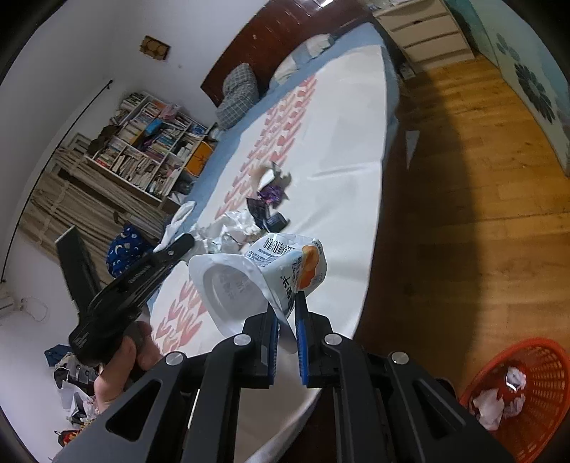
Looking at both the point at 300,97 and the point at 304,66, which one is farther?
the point at 304,66

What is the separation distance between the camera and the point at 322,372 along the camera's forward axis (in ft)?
0.225

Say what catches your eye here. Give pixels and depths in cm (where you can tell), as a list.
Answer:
- white yogurt cup (256, 274): 10.6 cm
- orange basket (534, 388)
- wooden floor (463, 214): 56.1 cm

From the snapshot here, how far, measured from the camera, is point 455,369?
39.0 centimetres

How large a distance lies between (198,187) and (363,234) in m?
1.613

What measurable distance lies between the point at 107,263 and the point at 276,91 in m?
2.309

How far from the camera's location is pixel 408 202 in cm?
75.4

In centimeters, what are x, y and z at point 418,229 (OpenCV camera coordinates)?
(46.6, -4.9, 68.1)

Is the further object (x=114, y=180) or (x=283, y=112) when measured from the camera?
(x=114, y=180)

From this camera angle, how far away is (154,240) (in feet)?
7.830

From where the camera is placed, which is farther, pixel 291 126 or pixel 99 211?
pixel 99 211

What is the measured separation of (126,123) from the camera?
6.624 feet

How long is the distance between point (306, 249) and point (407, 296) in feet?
2.049

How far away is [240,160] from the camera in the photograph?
88.8cm

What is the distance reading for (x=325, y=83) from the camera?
1.877 ft

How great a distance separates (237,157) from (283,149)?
0.497 metres

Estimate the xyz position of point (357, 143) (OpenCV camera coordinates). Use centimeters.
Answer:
(11.7, -16.5, 32.4)

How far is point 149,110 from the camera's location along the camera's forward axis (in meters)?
2.217
